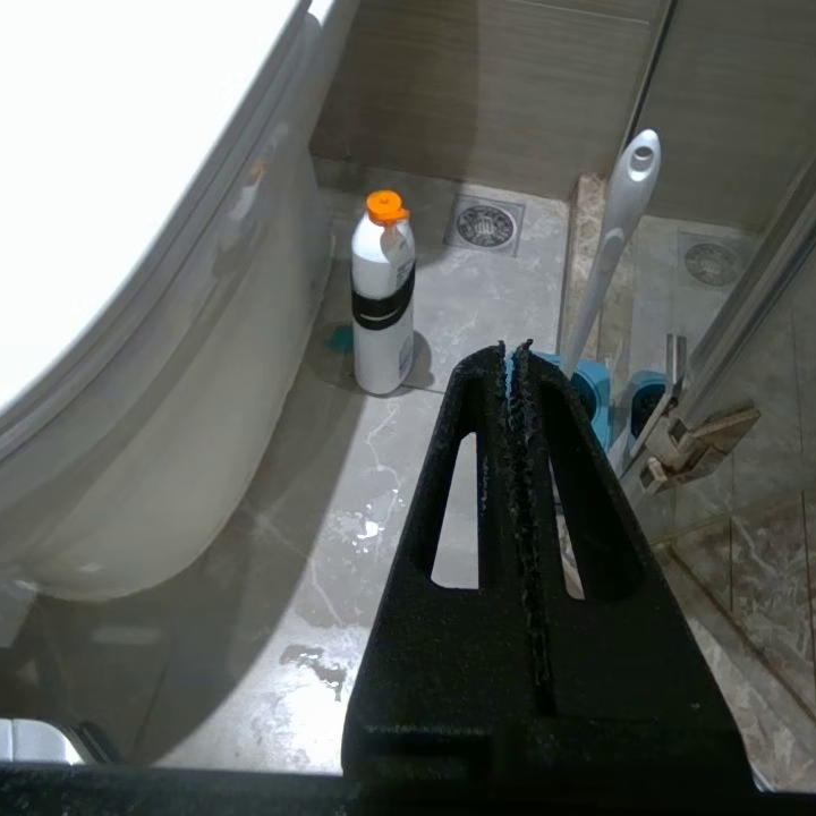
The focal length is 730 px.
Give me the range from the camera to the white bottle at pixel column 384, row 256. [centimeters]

Close to 60.7 centimeters.

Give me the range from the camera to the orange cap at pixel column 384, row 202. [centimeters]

Close to 59.0 centimeters.

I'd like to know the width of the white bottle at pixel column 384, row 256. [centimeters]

5.4 centimeters wide.

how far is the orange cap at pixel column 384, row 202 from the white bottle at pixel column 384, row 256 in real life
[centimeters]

The distance is about 4.4 centimeters.

